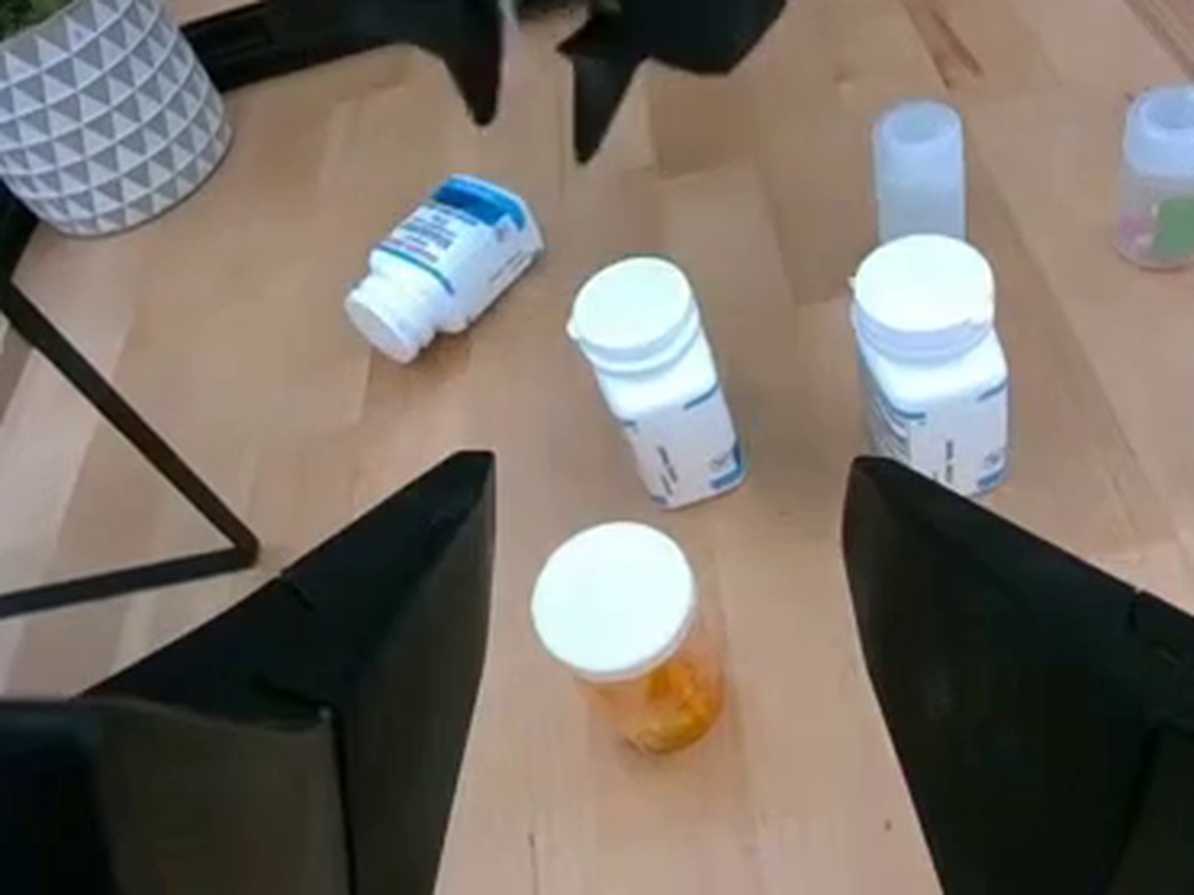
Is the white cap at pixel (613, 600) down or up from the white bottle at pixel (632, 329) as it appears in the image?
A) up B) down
B) down
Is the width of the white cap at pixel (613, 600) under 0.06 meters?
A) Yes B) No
A) Yes
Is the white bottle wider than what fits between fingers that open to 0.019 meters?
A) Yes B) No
A) Yes
